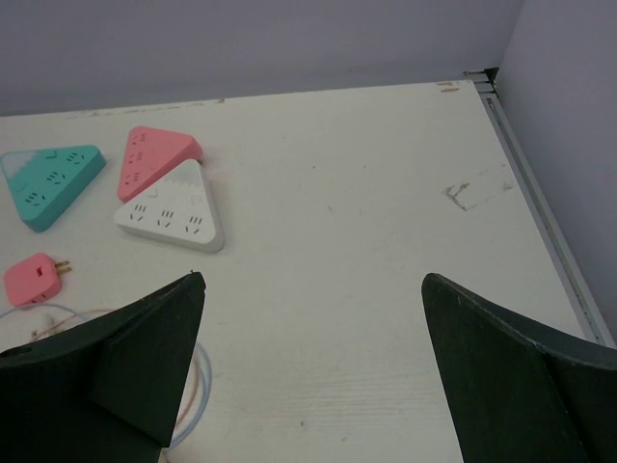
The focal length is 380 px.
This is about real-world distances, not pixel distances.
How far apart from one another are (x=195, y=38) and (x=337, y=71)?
0.25 metres

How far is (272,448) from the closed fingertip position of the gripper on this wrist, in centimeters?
28.6

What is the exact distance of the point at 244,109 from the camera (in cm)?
65.2

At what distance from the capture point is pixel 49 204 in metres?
0.52

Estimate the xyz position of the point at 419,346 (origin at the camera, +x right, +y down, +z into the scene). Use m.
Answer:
(0.112, 0.118, 0.409)

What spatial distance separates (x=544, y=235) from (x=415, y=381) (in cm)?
25.9

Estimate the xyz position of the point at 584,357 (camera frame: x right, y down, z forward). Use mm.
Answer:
(49, 22, 68)

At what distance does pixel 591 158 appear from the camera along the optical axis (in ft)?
1.50

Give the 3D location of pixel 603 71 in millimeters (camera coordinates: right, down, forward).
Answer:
(331, -190, 431)

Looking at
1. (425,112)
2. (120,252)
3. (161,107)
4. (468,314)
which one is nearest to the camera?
(468,314)

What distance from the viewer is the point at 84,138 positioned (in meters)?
0.64

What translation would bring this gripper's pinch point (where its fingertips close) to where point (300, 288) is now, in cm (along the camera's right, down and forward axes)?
(-1.8, 4.4, 30.7)

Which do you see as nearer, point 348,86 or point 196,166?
point 196,166

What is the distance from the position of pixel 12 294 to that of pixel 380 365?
0.45 meters

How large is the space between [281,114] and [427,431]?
50.8 centimetres

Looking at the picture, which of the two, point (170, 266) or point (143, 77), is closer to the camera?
point (170, 266)

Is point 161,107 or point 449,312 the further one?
point 161,107

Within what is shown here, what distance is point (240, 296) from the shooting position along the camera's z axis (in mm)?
455

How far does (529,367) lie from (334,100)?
0.63 metres

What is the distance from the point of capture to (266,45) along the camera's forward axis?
2.074 feet

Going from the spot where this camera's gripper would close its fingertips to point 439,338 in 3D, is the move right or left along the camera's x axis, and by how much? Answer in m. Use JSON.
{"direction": "right", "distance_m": 0.044}

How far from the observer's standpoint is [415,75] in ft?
2.25

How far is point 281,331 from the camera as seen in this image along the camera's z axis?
1.405 feet

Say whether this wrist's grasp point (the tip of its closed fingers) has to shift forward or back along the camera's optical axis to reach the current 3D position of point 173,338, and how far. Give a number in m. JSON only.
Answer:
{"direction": "back", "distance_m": 0.030}

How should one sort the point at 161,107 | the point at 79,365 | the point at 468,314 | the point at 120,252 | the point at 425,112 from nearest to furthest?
the point at 79,365 < the point at 468,314 < the point at 120,252 < the point at 425,112 < the point at 161,107

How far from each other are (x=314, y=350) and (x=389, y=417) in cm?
10.1

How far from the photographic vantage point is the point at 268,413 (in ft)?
1.25
